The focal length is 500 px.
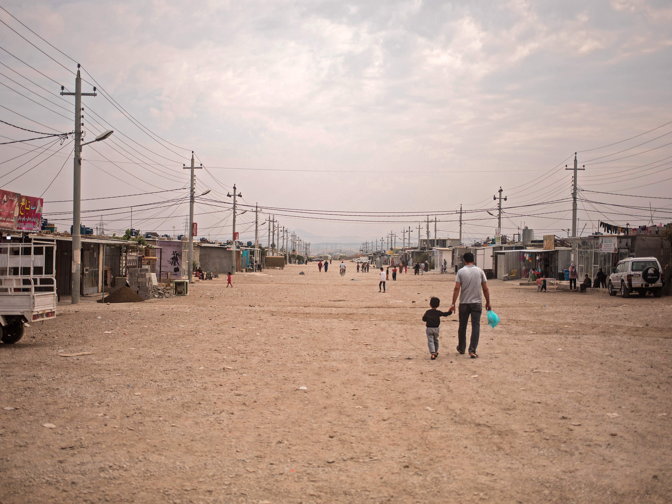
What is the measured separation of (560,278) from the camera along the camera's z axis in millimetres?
37344

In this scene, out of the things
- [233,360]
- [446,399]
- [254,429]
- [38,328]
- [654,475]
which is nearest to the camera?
[654,475]

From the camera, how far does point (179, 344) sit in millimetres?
10754

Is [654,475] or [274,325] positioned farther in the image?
[274,325]

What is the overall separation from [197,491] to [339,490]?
1.13m

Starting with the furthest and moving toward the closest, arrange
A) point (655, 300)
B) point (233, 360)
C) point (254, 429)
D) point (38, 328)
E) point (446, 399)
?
1. point (655, 300)
2. point (38, 328)
3. point (233, 360)
4. point (446, 399)
5. point (254, 429)

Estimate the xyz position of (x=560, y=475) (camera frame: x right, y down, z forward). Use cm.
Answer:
(191, 190, 422)

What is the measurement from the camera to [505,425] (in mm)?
5489

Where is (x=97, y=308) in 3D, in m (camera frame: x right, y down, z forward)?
(-8.77, 2.09, 18.31)

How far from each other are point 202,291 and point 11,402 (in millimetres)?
23386

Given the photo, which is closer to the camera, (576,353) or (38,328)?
(576,353)

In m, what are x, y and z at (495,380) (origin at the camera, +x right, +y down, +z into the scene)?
(2.42, 1.95, 7.53)

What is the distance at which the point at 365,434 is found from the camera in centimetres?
524

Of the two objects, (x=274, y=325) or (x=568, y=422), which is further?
(x=274, y=325)

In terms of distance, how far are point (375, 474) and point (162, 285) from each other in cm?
2543

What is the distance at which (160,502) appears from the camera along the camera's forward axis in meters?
3.77

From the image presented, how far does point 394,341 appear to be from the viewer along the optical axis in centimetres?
1153

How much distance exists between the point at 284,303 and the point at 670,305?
15459 millimetres

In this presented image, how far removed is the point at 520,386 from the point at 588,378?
1.29 m

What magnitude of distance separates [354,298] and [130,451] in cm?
2079

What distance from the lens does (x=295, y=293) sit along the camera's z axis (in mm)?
28633

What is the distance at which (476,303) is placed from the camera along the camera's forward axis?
9037 millimetres

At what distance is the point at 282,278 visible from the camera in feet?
159
